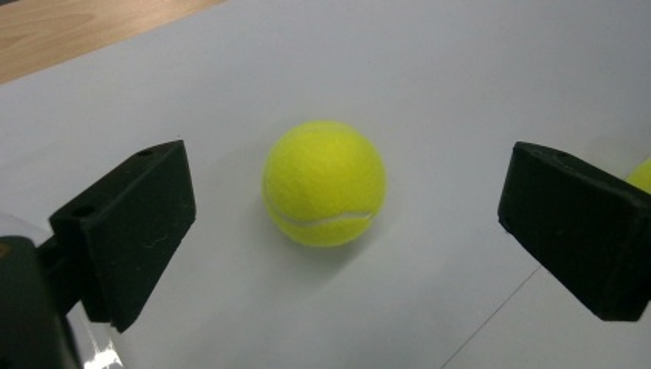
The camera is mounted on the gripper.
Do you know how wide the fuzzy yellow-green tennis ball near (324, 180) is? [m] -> 0.060 meters.
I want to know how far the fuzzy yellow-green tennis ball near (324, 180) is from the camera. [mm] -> 150 millimeters.
